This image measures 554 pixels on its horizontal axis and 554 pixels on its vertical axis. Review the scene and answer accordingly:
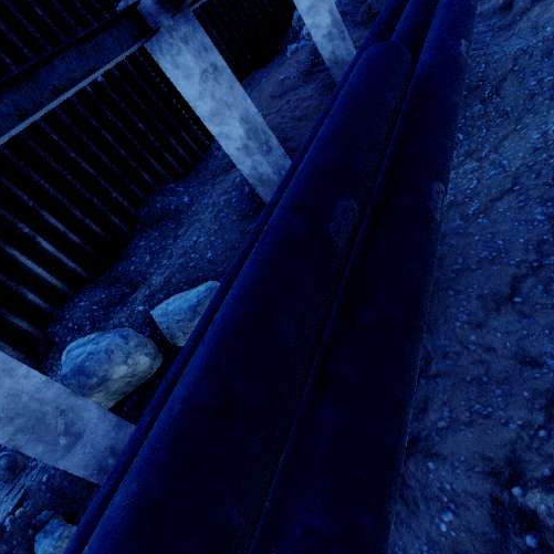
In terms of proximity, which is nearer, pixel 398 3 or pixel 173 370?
pixel 173 370

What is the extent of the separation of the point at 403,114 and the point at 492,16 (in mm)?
8668

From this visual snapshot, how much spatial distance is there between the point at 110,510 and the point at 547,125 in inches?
275

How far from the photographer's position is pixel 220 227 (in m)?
7.32

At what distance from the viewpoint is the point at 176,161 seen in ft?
33.4

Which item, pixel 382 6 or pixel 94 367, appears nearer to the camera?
pixel 94 367

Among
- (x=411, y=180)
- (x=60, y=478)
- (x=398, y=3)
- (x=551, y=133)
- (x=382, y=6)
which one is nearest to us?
(x=411, y=180)

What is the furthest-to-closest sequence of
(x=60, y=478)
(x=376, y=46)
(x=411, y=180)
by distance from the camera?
(x=60, y=478), (x=376, y=46), (x=411, y=180)

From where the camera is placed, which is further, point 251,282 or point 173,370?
point 173,370

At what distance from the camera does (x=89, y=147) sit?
326 inches

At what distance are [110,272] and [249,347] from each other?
7.16 m

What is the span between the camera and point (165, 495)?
1.48 meters

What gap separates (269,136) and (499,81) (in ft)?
16.1

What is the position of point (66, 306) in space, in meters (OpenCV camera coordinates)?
(-4.35, 0.62, 7.34)

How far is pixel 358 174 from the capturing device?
9.17 ft

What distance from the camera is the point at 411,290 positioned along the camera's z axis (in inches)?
98.4

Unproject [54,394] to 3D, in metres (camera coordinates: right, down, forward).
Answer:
(-2.11, 1.11, 3.36)

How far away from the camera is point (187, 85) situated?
5.48 metres

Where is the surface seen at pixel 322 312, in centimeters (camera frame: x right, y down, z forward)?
(28, 22, 218)

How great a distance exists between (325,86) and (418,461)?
9.67m

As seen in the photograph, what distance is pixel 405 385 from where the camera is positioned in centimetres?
216

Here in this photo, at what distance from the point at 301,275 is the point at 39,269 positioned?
7.12m

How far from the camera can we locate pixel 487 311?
12.7ft
